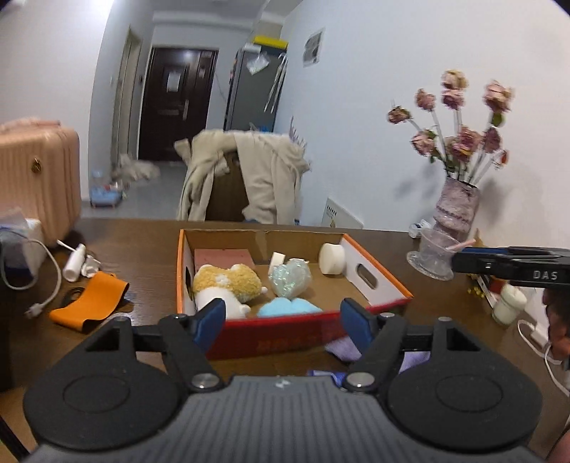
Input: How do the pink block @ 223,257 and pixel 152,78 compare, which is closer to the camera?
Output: pink block @ 223,257
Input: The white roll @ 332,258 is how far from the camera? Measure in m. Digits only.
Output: 0.492
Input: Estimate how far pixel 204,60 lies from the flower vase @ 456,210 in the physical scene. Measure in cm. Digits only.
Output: 458.0
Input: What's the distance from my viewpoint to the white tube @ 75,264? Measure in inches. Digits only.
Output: 13.5
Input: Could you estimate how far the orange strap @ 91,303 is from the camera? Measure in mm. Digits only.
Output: 303
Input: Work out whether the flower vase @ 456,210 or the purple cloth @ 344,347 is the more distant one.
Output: flower vase
